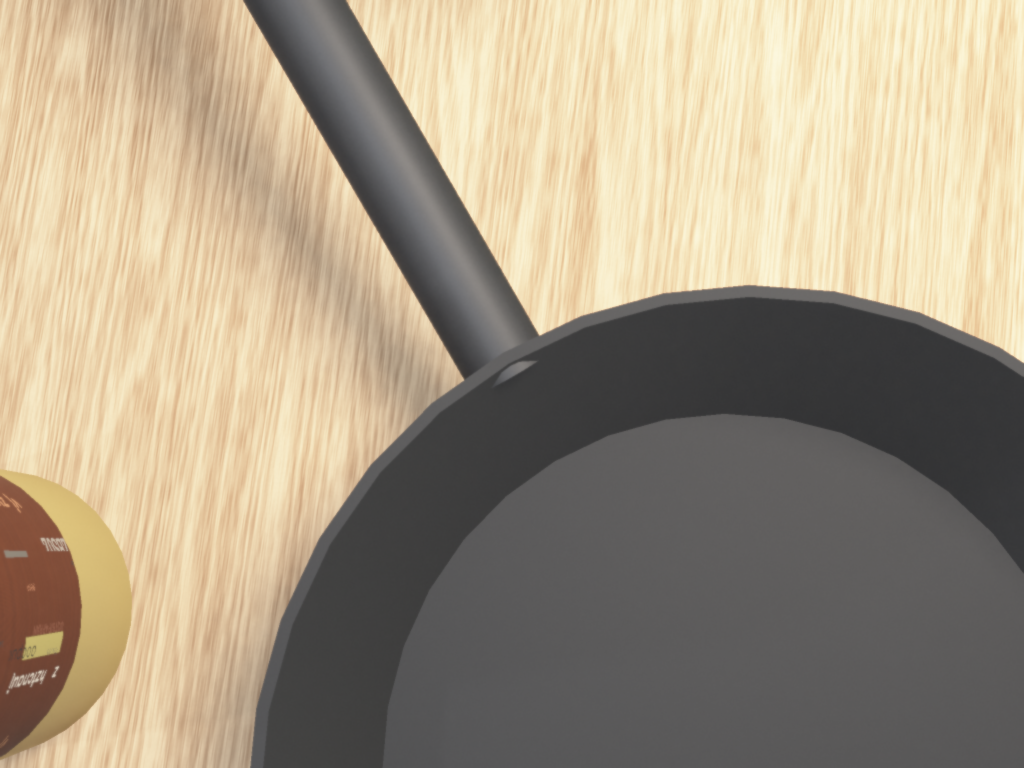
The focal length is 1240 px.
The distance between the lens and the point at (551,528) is 0.335 m.
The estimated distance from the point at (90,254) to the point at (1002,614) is 0.269 m.
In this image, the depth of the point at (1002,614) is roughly 0.332 m.
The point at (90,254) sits 0.349 m from the camera.
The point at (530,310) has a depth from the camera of 0.347 m.
